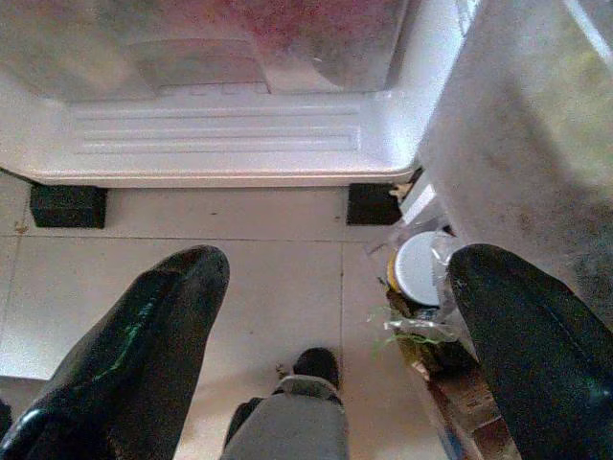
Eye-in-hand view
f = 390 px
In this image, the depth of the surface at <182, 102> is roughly 58 centimeters.
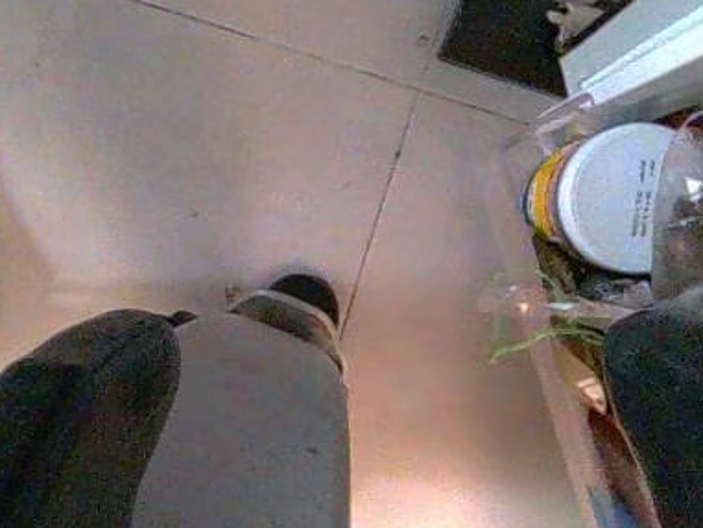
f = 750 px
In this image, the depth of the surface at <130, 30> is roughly 59 centimeters.
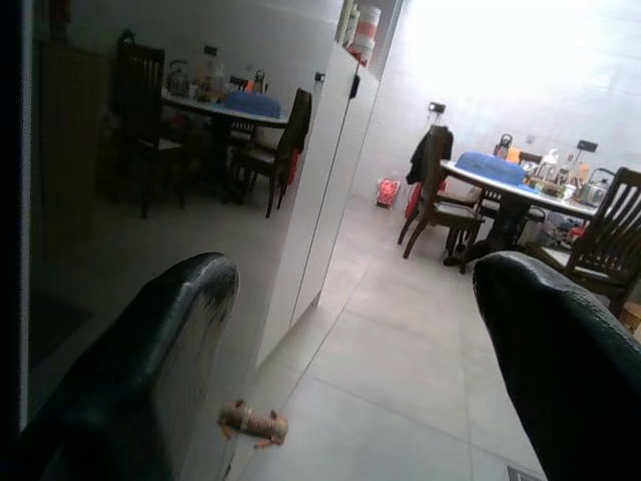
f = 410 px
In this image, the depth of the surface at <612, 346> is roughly 6 centimeters.
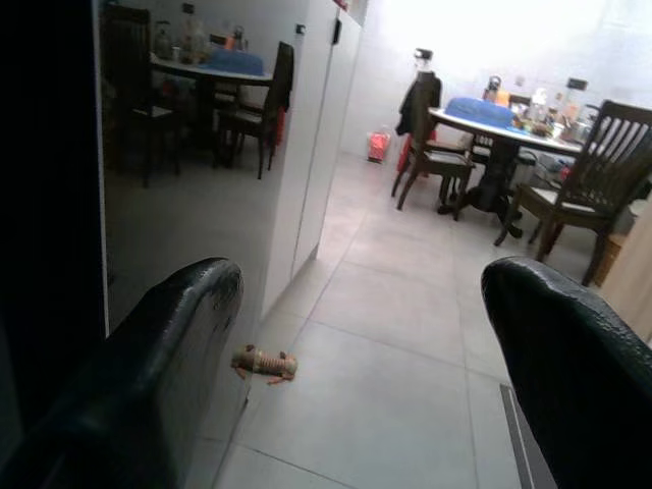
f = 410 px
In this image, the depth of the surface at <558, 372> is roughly 7 centimeters.
